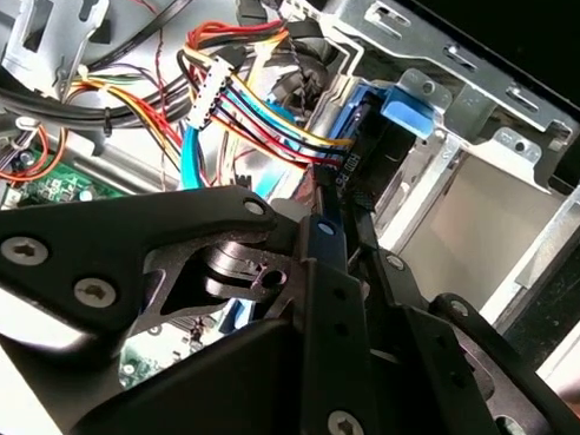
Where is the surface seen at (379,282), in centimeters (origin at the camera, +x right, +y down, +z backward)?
(2.2, 1.6, -11.6)

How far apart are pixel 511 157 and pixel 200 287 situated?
108mm

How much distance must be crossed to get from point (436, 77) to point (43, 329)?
12.6 cm

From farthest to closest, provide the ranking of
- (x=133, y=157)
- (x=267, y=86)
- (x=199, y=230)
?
1. (x=133, y=157)
2. (x=267, y=86)
3. (x=199, y=230)

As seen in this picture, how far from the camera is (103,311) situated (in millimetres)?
67

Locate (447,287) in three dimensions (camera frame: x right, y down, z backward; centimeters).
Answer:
(8.0, 3.5, -23.2)

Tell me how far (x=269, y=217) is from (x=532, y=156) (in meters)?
0.093

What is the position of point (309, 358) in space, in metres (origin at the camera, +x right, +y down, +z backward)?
(0.003, 0.022, -0.072)

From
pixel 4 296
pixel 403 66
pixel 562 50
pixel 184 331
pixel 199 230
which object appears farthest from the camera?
pixel 184 331

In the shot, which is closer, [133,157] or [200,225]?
[200,225]

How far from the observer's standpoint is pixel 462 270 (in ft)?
0.732

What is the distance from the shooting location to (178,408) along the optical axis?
0.210 ft

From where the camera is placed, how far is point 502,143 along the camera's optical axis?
0.148 m

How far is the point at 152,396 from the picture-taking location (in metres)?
0.064

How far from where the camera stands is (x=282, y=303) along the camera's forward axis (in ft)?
0.331

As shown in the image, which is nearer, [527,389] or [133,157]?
[527,389]

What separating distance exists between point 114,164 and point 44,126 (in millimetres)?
46

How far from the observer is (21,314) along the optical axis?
0.212 feet

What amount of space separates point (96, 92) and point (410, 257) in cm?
21.1

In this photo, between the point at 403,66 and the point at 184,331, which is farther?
the point at 184,331

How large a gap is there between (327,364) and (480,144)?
0.107 m

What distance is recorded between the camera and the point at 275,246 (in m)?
0.112

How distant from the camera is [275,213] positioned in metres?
0.115
